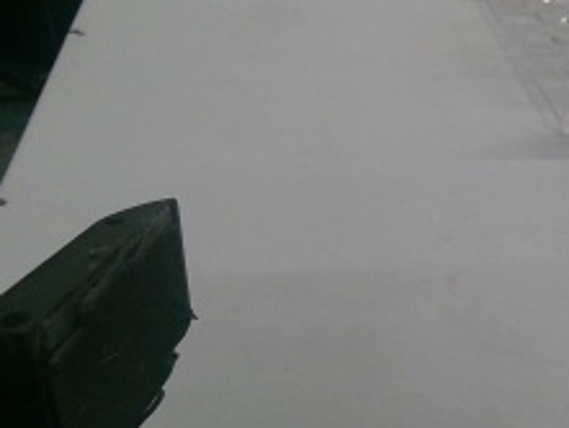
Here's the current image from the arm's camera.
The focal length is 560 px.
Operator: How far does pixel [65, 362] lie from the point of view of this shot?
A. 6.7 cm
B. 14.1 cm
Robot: A
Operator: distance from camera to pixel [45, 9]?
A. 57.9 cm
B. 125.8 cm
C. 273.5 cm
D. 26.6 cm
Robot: B
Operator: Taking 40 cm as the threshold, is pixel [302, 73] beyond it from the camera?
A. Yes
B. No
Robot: B
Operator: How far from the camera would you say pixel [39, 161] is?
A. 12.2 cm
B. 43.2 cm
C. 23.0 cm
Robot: C
